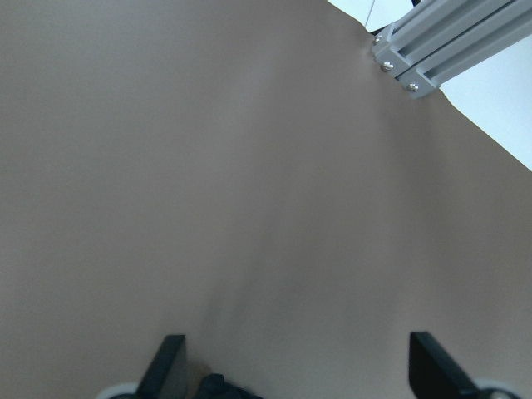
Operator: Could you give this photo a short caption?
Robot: Robot gripper over a plain brownish surface
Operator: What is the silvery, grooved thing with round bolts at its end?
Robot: It looks like a metal post or bar with grooves along its length.
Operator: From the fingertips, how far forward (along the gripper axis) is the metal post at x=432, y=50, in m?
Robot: I'd say 0.172 m.
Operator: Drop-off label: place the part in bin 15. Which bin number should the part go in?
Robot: Bin 15
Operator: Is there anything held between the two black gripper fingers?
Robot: No, nothing can be seen held between the fingers.
